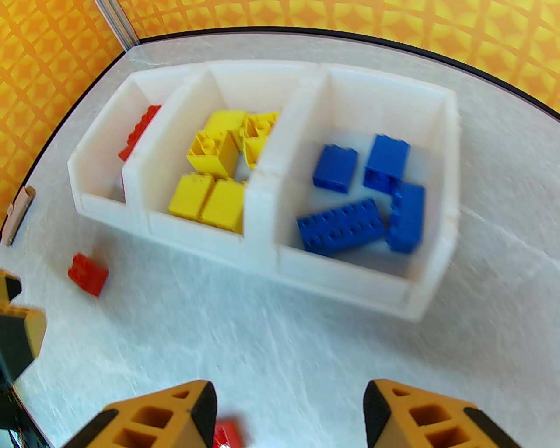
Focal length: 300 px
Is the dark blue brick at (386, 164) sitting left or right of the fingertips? right
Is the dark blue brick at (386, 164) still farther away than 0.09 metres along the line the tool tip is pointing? yes
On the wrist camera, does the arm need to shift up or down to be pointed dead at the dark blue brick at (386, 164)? up
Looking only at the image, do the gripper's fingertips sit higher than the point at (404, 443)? yes
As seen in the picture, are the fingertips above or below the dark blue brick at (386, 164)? below
